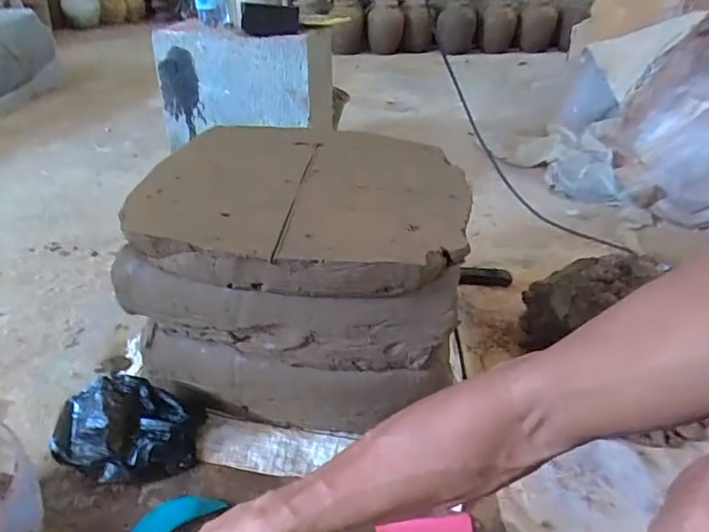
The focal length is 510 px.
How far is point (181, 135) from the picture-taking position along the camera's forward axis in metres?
1.223

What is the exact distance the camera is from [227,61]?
1.138 metres

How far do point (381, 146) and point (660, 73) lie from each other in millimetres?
936

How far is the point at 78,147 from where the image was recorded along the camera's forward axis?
157.0 centimetres

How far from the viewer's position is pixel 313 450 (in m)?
0.661

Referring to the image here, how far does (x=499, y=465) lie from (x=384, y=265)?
0.675 ft

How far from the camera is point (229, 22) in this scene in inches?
46.40

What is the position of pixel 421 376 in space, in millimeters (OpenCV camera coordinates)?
(75, 128, 607)

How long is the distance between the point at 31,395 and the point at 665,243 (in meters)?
1.280

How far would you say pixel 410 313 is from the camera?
555 millimetres

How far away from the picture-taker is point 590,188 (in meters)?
1.368

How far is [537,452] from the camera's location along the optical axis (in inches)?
15.20

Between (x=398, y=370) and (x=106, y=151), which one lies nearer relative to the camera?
(x=398, y=370)

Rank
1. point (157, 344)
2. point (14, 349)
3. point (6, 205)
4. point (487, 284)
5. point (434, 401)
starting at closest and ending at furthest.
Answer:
point (434, 401) → point (157, 344) → point (14, 349) → point (487, 284) → point (6, 205)

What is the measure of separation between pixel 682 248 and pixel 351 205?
3.049 feet

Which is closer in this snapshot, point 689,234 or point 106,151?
point 689,234

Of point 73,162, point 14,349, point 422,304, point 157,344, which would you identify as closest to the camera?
point 422,304

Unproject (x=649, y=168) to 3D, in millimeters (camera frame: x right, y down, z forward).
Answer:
(652, -217, 1235)

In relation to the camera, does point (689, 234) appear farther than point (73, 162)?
No

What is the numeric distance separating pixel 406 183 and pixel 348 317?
0.210 m

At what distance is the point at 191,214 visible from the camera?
579 mm

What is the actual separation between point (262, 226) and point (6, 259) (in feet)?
2.714

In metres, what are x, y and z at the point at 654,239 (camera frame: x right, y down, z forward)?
(0.654, -0.057, 1.218)
